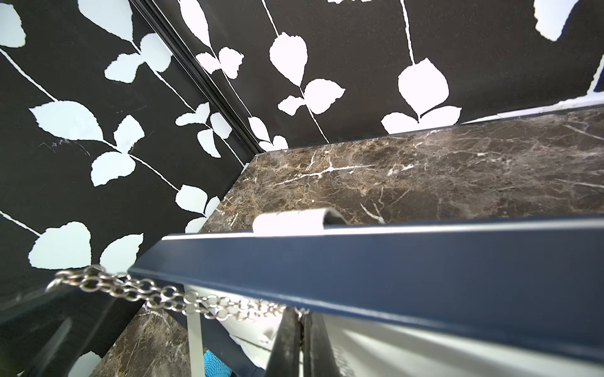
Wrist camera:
How far does pixel (81, 276) lie from the point of view of this shot? Use inches. Tell me briefly.
The camera's distance to pixel (81, 276) comes out to 3.5 in.
Estimate the distance from the camera to pixel (496, 93). Use inches. Use a full sentence.
From the viewpoint of this photo, pixel (496, 93) is 13.2 in away.
What's the distance to pixel (110, 23) from the camera position? Use inches. Tell me briefly.
From the lens, pixel (110, 23) is about 18.9 in away.
please estimate depth for pixel (372, 209)
Use inches. Tell me briefly.
Pixel (372, 209) is at a depth of 13.6 in.
Would pixel (197, 254) be more than 7 in from the camera in this shot? Return a boolean.
False
What distance separates pixel (337, 206) from the camera? Use inches. Tell me briefly.
Pixel (337, 206) is at a depth of 15.3 in.
